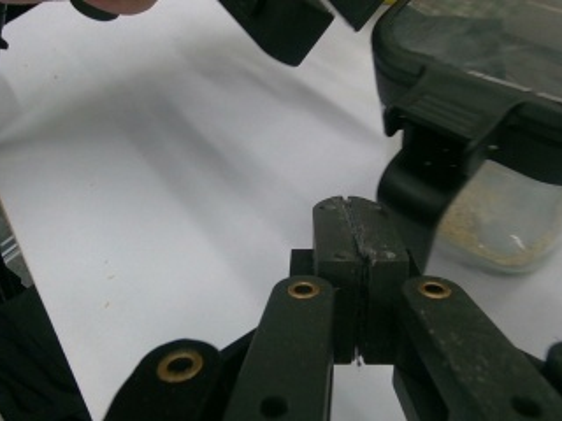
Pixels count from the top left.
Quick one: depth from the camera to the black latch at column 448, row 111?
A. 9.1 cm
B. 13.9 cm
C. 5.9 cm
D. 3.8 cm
A
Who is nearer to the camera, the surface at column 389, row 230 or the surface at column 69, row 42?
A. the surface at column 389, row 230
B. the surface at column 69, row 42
A
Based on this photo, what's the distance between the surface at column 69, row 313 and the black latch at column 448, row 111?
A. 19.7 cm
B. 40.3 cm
A
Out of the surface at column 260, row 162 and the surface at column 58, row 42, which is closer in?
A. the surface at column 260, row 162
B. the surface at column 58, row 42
A
